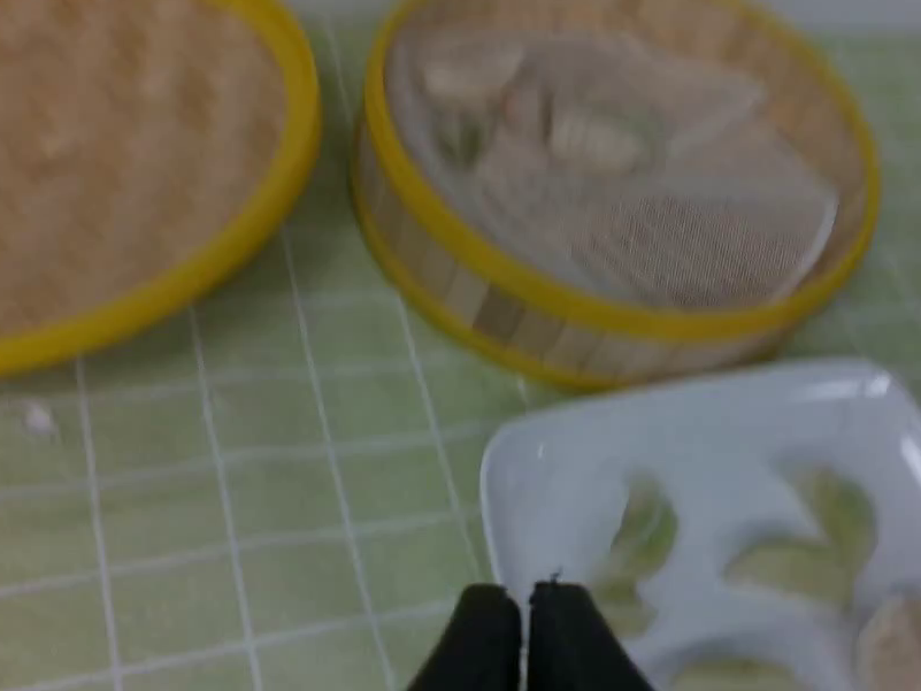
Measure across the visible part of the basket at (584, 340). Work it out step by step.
True span ≈ 26.0 cm
Opposite edges: (352, 181), (877, 181)
Apparent span = 877 - 352 = 525 px
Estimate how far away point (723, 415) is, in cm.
48.9
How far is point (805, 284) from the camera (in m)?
0.498
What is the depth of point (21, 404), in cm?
41.8
